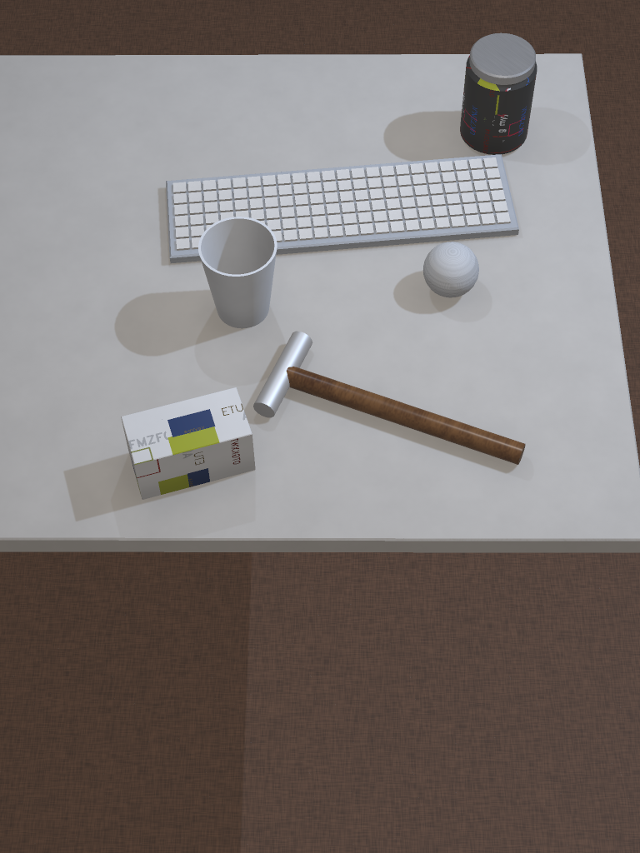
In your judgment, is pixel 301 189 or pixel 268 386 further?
pixel 301 189

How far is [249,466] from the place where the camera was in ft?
5.126

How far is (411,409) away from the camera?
1.586m

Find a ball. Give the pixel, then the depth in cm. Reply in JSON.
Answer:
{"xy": [451, 269], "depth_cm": 165.6}

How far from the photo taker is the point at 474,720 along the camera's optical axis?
2.271 meters

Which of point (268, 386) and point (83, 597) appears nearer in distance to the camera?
point (268, 386)

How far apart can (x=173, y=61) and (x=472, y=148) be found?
0.439 m

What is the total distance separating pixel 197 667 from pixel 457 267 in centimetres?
96.1

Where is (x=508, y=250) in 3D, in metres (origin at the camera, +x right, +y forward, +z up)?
(0.234, 1.749, 0.219)

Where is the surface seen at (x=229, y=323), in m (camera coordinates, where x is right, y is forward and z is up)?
(-0.108, 1.682, 0.123)

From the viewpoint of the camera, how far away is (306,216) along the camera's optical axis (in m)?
1.763

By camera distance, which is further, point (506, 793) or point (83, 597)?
point (83, 597)

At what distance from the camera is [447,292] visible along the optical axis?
167.3 centimetres

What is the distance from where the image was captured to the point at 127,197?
1805 millimetres

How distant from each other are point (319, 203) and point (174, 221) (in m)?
0.183

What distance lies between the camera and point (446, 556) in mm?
2438

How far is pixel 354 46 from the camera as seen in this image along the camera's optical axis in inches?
124.47

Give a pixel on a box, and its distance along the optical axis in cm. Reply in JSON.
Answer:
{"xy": [189, 442], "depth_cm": 150.7}

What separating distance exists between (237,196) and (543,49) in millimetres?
1593
